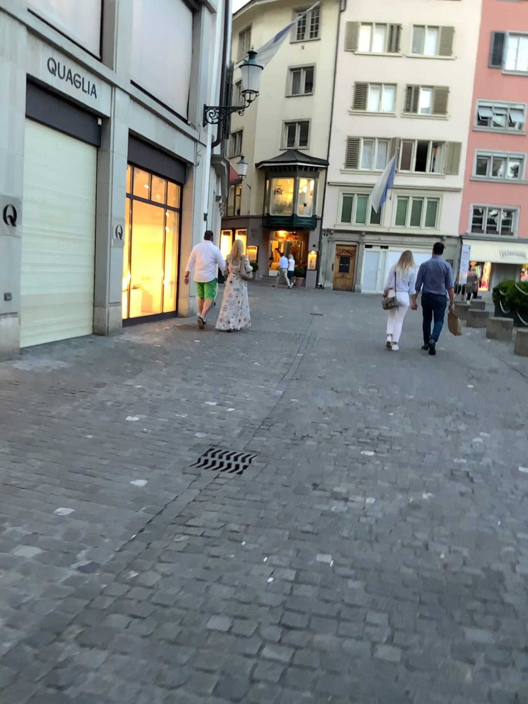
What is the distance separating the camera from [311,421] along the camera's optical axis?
16.3ft

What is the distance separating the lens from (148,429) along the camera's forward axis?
448cm

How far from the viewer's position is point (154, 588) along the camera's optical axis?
7.68 feet

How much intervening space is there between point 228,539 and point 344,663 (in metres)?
0.97

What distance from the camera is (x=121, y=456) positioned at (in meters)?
3.85

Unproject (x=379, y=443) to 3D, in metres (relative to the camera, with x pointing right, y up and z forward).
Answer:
(0.89, -0.75, 4.47)

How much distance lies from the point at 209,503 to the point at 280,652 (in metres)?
1.29

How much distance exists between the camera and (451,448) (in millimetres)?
4441

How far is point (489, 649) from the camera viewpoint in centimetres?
205

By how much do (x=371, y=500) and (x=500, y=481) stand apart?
1.02 m

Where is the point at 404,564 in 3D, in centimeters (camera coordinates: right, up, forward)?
(63, -98, 262)

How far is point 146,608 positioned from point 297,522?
102 centimetres

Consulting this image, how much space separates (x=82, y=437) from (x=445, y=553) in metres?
2.57

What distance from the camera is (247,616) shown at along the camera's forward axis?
218cm

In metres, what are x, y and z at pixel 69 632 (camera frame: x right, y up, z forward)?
(-0.68, -1.01, 2.05)

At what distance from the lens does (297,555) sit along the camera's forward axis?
2.66 metres

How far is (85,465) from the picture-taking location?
364cm
